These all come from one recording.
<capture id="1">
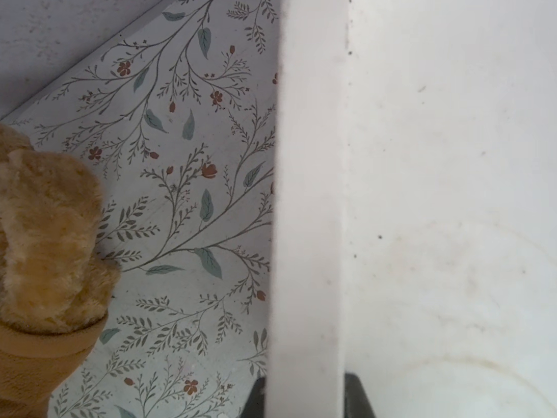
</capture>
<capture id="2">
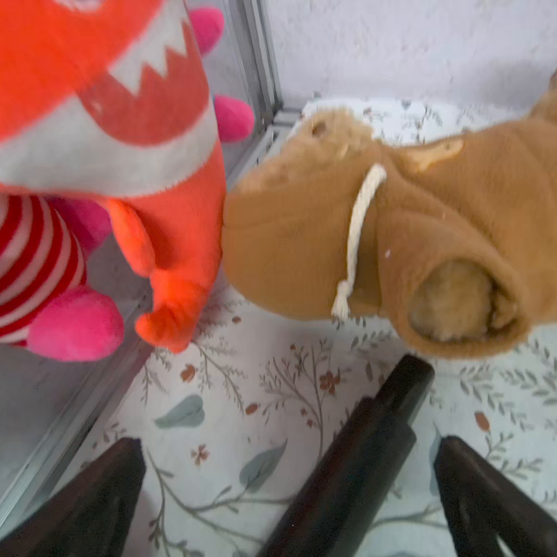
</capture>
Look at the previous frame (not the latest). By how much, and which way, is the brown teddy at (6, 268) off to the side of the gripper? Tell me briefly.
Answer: Estimate: 9.1 in left.
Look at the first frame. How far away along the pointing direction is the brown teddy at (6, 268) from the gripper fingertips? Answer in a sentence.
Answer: It's 5.7 in.
